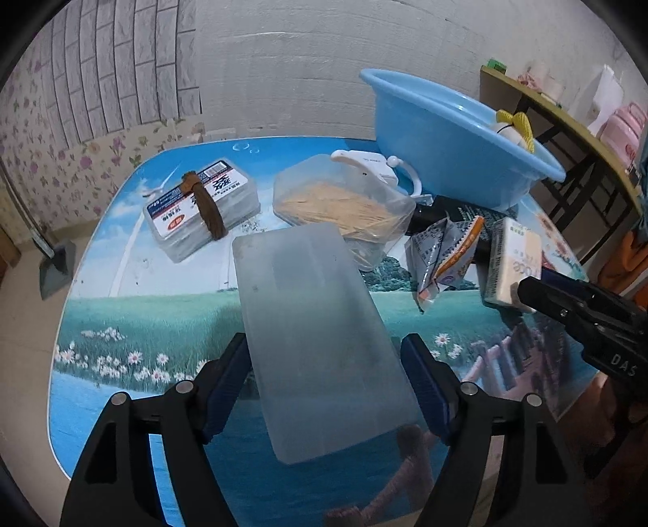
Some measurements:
Query: Give the range difference of the point at 521,326 relative to the point at 522,390. (in cm) Use a full sentence.
Result: Relative to the point at 522,390, the point at 521,326 is further back by 3.2 centimetres.
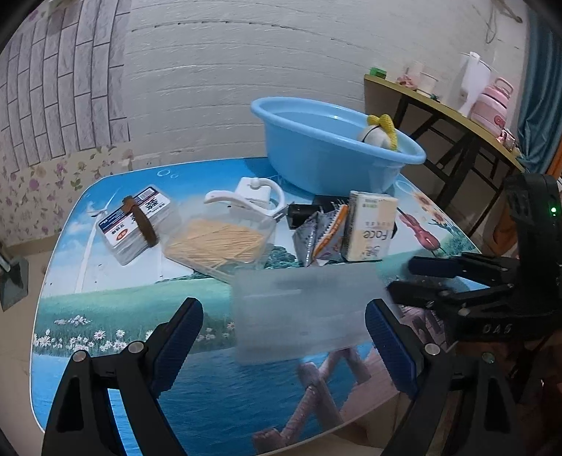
Query: Give the range difference of the point at 217,124 relative to the point at 226,195. (in cm) Use a full sentence.
Result: Relative to the point at 226,195, the point at 217,124 is further back by 52.3 centimetres.
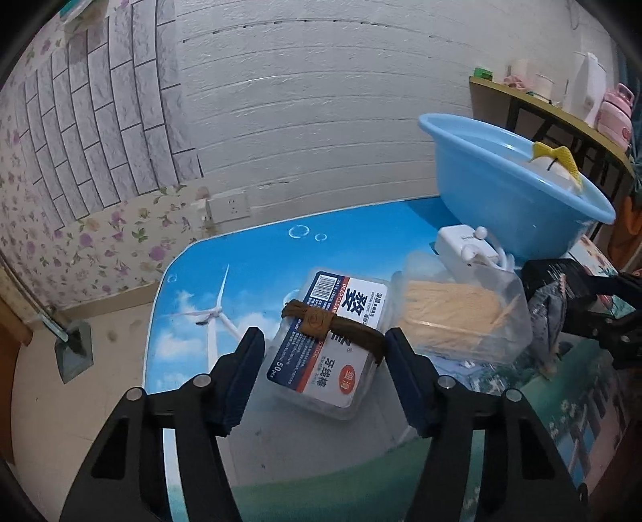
Query: Give the range difference of the point at 425,74 relative to the point at 332,473. (in cm) Use a full sentence.
Result: Relative to the point at 332,473, the point at 425,74 is further back by 43.7 centimetres.
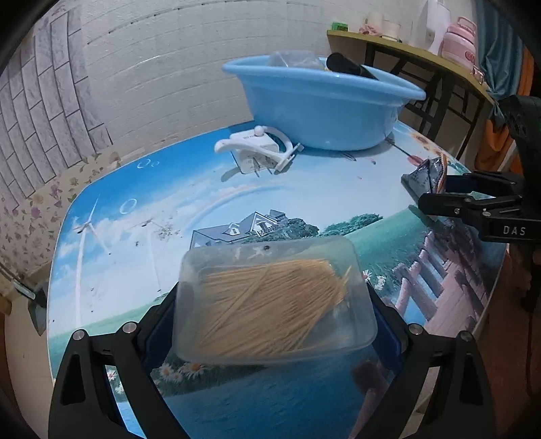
Query: Give the range difference of the point at 324,120 relative to the point at 308,75. (in cm) Use a full sentence.
Result: Relative to the point at 308,75, the point at 324,120 is further back by 4.9 centimetres.
